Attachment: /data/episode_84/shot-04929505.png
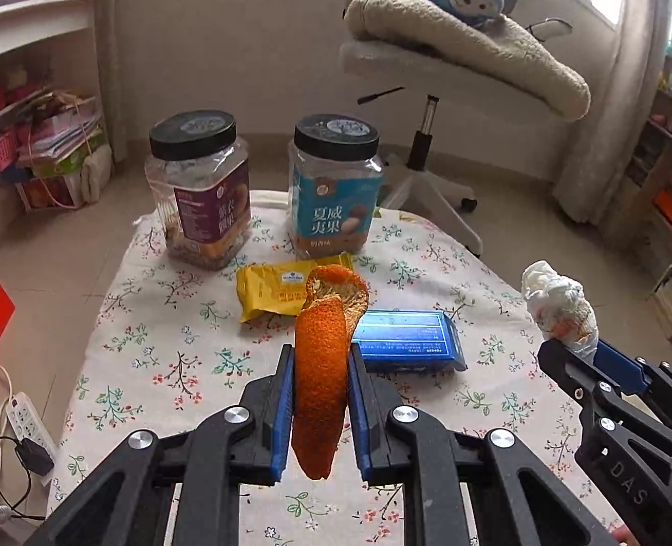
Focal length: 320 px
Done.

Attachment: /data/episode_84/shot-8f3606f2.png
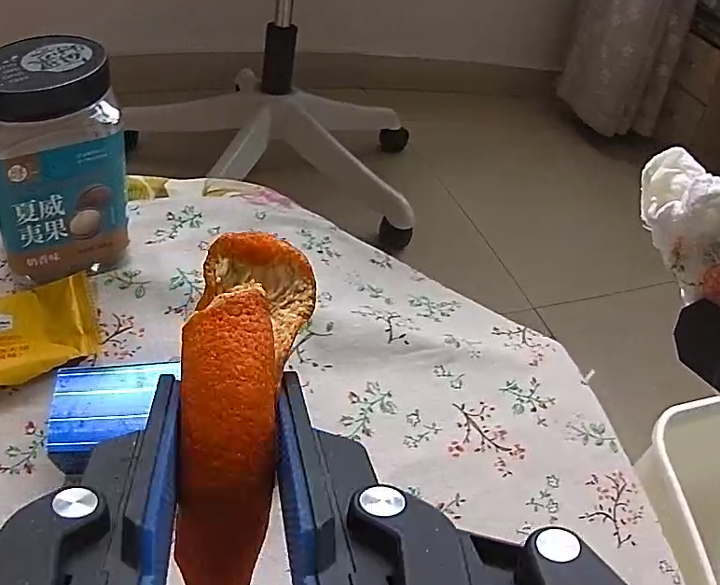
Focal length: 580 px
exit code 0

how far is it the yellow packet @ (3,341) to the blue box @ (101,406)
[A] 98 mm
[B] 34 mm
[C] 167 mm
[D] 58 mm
A
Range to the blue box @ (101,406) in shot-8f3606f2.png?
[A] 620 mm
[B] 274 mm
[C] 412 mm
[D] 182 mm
B
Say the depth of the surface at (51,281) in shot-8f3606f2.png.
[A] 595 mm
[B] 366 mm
B
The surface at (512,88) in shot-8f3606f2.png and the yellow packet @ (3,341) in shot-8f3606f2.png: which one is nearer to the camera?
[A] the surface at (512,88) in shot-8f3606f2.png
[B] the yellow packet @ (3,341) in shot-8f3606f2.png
B
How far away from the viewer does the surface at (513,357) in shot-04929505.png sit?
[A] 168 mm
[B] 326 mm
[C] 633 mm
B
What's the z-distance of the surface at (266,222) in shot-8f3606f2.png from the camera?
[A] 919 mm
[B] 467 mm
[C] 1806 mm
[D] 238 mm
B
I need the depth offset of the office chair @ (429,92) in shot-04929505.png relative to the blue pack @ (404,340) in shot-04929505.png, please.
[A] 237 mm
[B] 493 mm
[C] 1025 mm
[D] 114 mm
A
